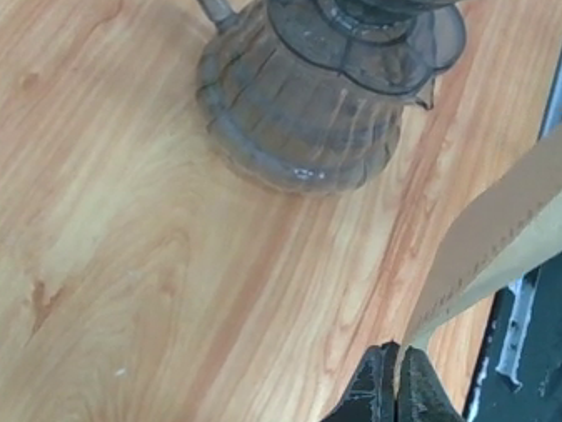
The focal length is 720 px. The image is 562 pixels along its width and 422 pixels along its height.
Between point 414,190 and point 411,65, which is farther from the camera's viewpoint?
point 414,190

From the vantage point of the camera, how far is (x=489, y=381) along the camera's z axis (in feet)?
1.202

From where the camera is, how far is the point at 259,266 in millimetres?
362

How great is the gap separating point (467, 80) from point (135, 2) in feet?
0.659

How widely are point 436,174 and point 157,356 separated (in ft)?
0.625

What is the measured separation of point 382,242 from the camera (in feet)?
1.271

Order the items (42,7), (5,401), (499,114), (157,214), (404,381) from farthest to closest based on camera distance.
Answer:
(499,114)
(42,7)
(157,214)
(5,401)
(404,381)

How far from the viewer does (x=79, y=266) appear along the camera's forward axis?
0.339 metres

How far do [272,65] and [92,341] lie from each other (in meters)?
0.143

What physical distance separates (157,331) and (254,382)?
0.049 m

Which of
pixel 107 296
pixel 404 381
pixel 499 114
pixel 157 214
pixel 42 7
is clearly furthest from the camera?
pixel 499 114

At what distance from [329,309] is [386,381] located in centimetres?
24.6

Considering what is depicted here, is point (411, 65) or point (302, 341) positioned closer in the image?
point (411, 65)

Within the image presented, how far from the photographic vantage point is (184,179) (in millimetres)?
372

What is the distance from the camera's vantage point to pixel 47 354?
319mm

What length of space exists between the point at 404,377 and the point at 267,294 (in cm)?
24.0

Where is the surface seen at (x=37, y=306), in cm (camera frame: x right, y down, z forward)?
(-10.3, 4.2, 32.7)

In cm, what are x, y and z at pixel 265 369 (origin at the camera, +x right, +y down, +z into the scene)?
(-0.7, 7.5, 34.0)

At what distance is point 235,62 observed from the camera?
0.351m

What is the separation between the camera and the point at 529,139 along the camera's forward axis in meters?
0.451

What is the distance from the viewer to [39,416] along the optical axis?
30.7 cm

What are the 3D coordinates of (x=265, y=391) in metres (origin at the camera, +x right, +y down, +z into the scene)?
(-0.007, 0.084, 0.335)

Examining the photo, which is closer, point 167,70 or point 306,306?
point 306,306
